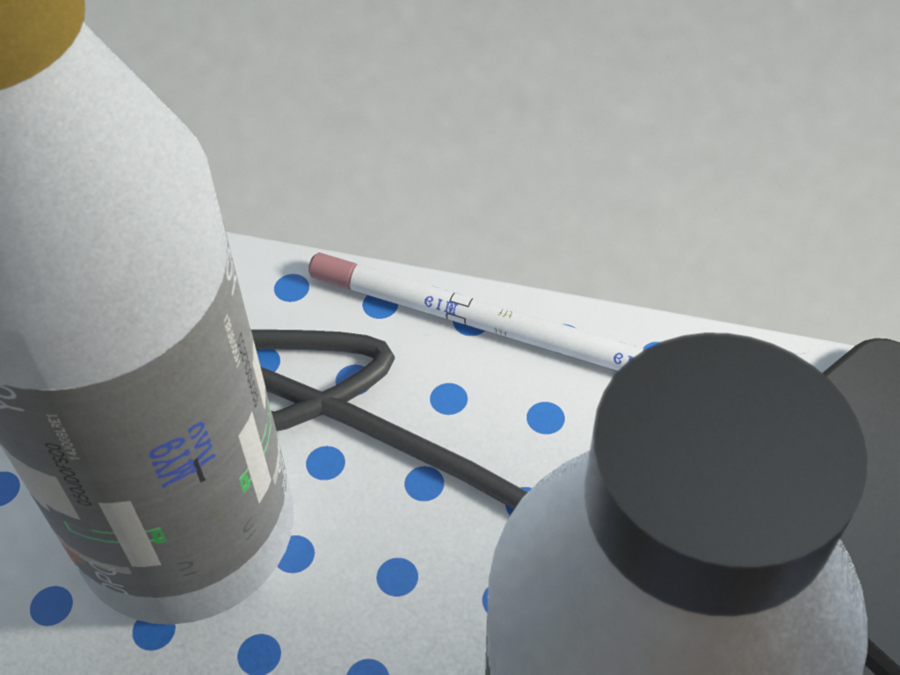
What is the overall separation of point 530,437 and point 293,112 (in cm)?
124.0

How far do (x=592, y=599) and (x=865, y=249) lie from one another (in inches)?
50.49

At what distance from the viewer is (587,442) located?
0.297m

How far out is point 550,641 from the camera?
0.506 feet

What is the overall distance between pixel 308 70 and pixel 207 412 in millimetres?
1360

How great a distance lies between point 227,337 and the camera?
21.3 centimetres

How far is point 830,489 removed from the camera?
0.427 feet

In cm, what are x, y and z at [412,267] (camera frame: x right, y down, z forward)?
(-1.0, -1.9, 33.0)

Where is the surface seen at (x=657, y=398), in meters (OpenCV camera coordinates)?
(0.024, 0.007, 0.137)

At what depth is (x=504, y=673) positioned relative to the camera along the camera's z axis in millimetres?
164

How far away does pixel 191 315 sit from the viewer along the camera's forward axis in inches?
7.77

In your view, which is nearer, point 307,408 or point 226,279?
point 226,279

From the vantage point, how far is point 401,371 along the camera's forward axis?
310 mm

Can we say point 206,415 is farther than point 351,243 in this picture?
No

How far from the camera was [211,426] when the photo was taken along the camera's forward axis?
0.220 metres

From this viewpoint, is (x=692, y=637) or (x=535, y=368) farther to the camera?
(x=535, y=368)

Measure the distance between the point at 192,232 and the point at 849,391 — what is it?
0.176 m
